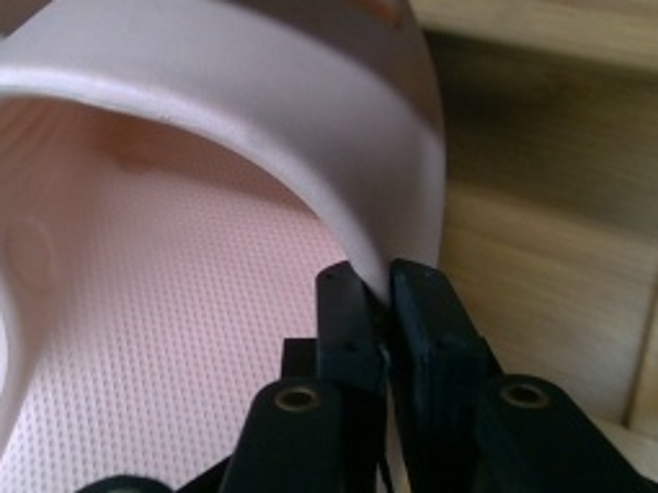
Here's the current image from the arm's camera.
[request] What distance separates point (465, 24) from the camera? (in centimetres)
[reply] 24.2 cm.
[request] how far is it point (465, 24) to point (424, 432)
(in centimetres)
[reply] 21.1 cm.
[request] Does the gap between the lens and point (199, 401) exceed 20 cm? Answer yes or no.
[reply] No.
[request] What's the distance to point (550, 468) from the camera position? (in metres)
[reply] 0.057 m.
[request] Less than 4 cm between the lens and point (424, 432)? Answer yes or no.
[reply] No.
